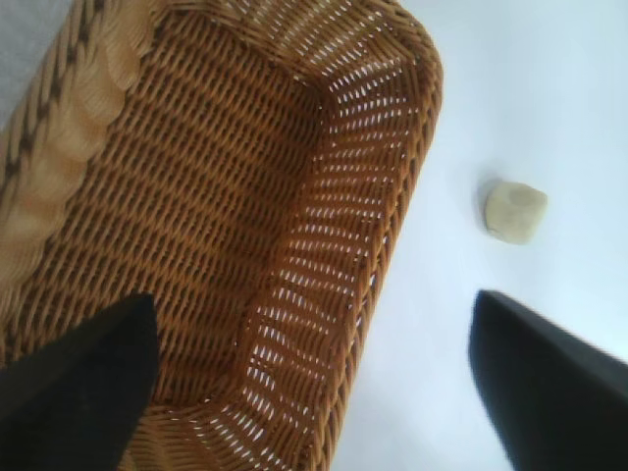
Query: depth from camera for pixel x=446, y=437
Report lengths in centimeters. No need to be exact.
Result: About 45 cm.
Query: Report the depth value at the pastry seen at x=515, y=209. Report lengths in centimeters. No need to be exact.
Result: About 48 cm.
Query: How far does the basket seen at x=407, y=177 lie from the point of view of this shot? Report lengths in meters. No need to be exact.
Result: About 0.29 m.
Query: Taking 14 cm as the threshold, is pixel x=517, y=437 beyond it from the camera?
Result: Nope.
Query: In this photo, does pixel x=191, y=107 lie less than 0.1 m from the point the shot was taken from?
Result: Nope.
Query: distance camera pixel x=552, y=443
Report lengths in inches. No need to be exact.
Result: About 3 in.
